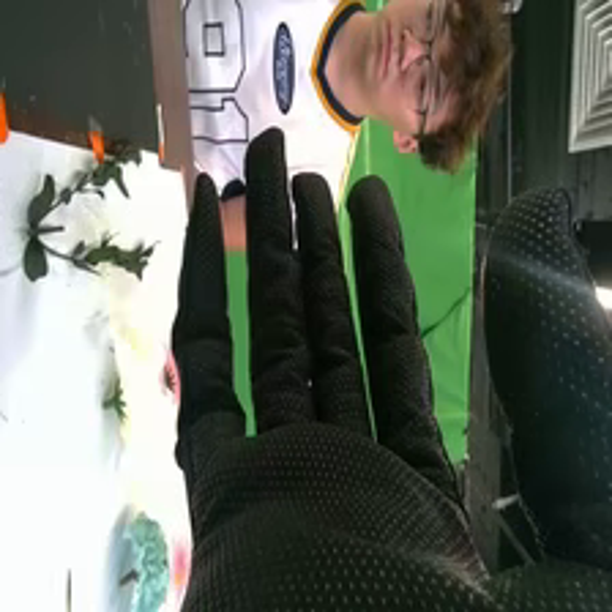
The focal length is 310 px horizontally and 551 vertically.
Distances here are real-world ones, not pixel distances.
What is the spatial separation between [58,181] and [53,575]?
0.129 m

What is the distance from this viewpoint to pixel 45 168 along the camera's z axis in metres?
0.180

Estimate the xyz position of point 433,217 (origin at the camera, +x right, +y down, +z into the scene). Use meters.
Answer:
(0.615, -0.241, 1.525)

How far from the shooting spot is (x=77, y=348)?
198 millimetres

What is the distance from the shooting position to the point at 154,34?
1.126ft

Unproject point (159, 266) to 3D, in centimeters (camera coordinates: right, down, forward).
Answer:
(-15.9, -2.2, 32.8)

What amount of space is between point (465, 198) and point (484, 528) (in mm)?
2647

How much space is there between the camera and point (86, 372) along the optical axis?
0.204 meters

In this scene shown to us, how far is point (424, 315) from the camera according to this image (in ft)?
5.142

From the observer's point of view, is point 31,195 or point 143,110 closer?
point 31,195

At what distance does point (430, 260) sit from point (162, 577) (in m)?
1.524

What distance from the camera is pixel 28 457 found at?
15.8cm

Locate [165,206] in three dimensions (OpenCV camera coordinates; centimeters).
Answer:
(-16.4, -6.3, 35.1)

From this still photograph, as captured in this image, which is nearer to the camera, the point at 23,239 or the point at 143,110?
the point at 23,239

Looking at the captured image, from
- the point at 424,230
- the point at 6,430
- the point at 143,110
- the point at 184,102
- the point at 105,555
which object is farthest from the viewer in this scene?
the point at 424,230

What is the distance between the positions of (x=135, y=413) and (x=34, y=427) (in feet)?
0.321

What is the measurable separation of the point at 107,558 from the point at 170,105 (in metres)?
0.297

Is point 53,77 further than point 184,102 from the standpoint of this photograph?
No

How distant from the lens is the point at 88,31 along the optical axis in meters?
0.227

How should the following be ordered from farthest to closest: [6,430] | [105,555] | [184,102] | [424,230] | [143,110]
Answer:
[424,230] > [184,102] > [143,110] > [105,555] > [6,430]

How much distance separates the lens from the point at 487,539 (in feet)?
10.655

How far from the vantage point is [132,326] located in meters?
0.266

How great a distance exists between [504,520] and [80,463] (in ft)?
12.055
